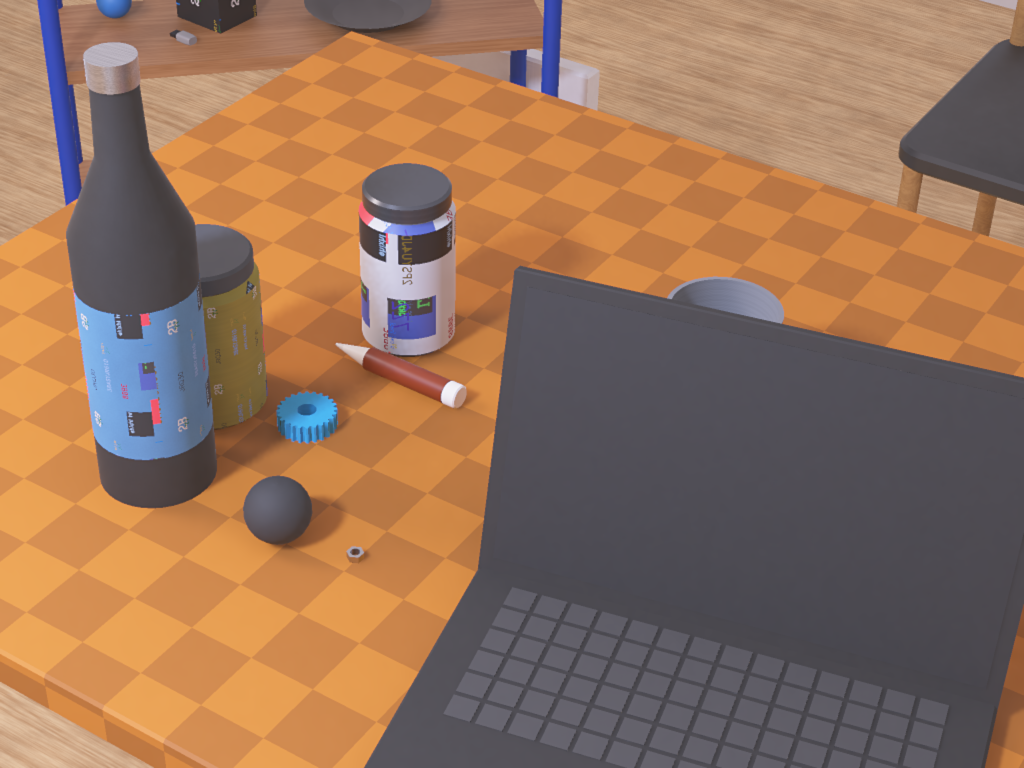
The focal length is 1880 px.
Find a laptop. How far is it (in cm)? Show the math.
Position in the image: (727, 550)
Edge pixels: (483, 525), (1013, 643)
Size in pixels = sqrt((1013 - 483)^2 + (643 - 525)^2) = 543 px
Real size: about 31.5 cm
Depth = focal length * real size / size in pixels = 1880 * 31.5 / 543 = 109.1 cm
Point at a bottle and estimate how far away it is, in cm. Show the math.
Position in the image: (139, 303)
Edge pixels: (73, 283), (198, 266)
Size in pixels = sqrt((198 - 73)^2 + (283 - 266)^2) = 126 px
Real size: about 7.4 cm
Depth = focal length * real size / size in pixels = 1880 * 7.4 / 126 = 110.4 cm
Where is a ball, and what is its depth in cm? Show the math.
Position in the image: (277, 510)
Edge pixels: (243, 510), (311, 510)
Size in pixels = 311 - 243 = 68 px
Real size: about 4.2 cm
Depth = focal length * real size / size in pixels = 1880 * 4.2 / 68 = 116.1 cm
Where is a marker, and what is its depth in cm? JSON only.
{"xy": [407, 375], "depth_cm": 129.8}
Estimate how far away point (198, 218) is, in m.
1.482
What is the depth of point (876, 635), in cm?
107.3
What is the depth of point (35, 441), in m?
1.253
